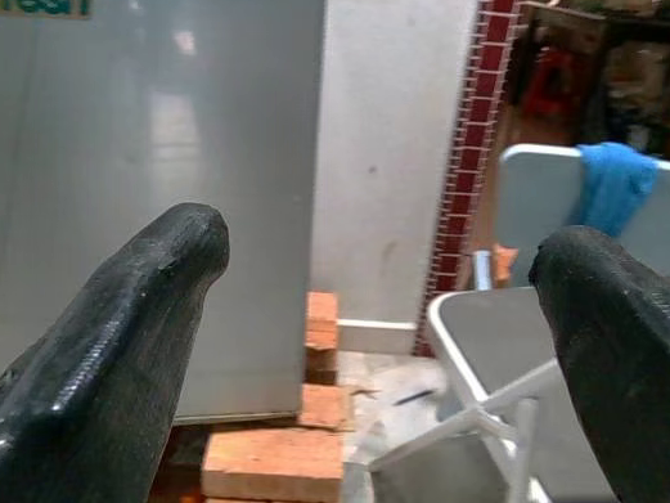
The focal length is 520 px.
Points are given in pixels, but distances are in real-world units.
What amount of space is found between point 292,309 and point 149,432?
2.303ft

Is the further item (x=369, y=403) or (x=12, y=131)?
(x=369, y=403)

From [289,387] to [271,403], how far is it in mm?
41

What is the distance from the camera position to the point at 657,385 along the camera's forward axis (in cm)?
6.8

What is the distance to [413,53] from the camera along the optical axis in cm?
98.4

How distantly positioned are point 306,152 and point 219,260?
562 mm

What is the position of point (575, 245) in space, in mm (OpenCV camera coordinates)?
(41, -1, 88)

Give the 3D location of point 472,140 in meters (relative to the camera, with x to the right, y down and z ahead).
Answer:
(0.282, -0.227, 1.052)

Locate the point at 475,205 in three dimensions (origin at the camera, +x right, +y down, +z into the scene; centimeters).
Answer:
(30.5, -10.1, 112.2)

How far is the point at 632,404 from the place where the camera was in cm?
7.4

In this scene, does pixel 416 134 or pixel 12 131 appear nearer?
pixel 12 131

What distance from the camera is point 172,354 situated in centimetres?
8.0

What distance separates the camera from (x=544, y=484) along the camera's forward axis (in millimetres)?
568

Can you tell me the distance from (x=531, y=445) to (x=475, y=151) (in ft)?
2.183

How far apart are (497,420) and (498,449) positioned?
0.160 feet

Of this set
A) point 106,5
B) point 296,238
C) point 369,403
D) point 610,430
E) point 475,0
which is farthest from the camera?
point 369,403

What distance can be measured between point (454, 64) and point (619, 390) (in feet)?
3.330

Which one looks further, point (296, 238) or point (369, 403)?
point (369, 403)

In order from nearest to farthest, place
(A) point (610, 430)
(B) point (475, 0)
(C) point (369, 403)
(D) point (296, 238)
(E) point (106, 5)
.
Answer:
(A) point (610, 430), (E) point (106, 5), (D) point (296, 238), (B) point (475, 0), (C) point (369, 403)

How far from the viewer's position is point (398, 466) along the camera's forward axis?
1.043 metres

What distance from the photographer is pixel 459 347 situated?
74.4 cm

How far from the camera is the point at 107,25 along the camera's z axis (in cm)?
53.6

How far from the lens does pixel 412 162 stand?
1089 millimetres
